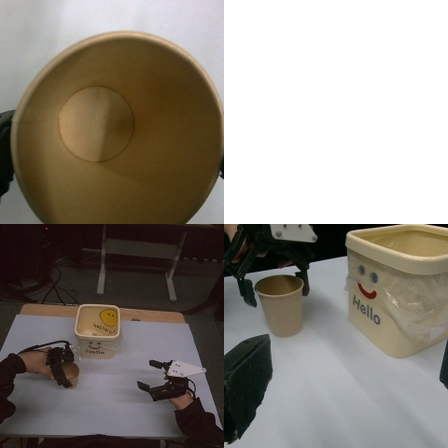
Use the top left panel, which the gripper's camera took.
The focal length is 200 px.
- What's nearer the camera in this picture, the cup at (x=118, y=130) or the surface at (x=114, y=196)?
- The surface at (x=114, y=196)
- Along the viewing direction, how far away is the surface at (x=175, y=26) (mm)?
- 157 mm
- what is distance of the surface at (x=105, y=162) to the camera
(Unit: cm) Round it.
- 14 cm
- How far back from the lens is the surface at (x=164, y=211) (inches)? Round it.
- 3 in
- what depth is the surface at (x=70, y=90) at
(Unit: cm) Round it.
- 11 cm
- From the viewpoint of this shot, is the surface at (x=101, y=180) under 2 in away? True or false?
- False
